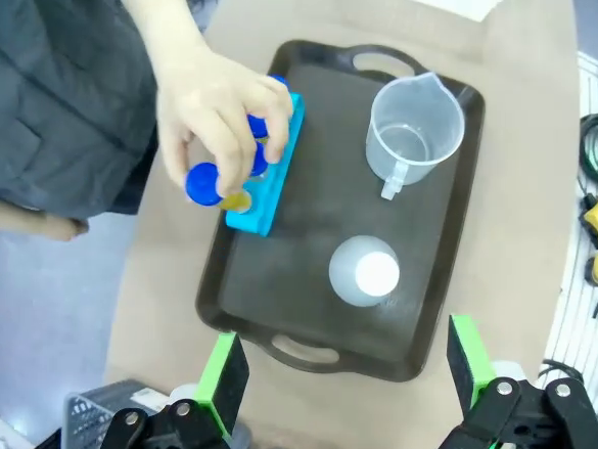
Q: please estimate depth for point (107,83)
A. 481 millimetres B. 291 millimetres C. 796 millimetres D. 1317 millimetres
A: A
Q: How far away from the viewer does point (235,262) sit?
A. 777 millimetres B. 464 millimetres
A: B
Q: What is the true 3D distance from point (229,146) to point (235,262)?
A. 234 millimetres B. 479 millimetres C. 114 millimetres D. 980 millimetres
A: A
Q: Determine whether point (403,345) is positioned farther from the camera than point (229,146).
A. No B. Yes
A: B
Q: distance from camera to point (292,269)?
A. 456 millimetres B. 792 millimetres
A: A
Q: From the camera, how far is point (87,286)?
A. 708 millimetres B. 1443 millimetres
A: B
